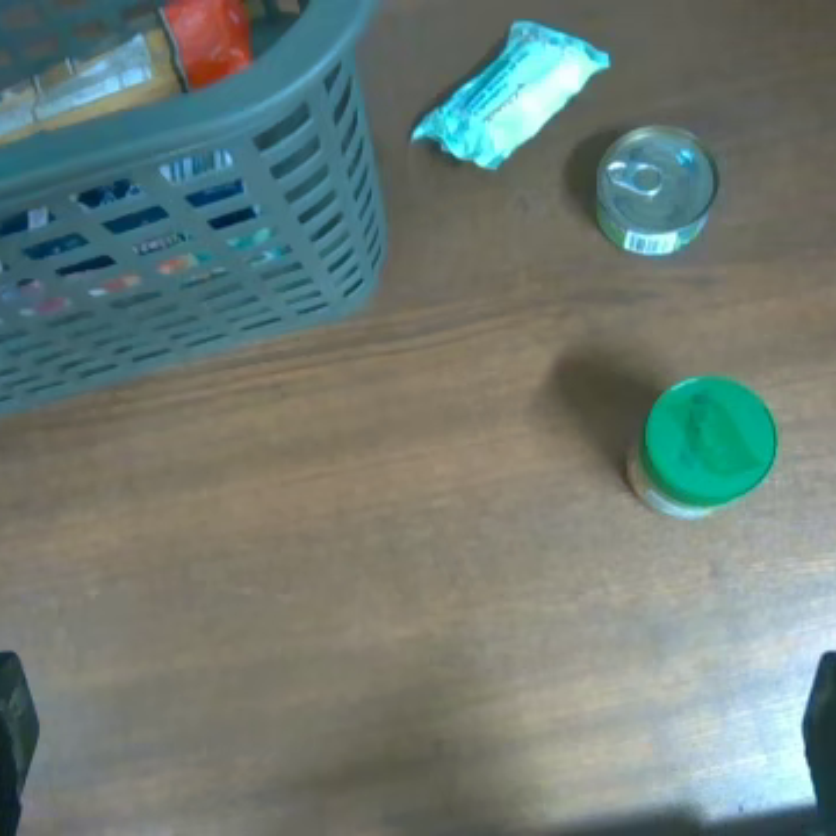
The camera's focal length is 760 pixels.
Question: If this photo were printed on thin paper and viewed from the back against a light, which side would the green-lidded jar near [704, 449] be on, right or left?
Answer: left

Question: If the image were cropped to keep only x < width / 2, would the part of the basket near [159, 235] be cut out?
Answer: no

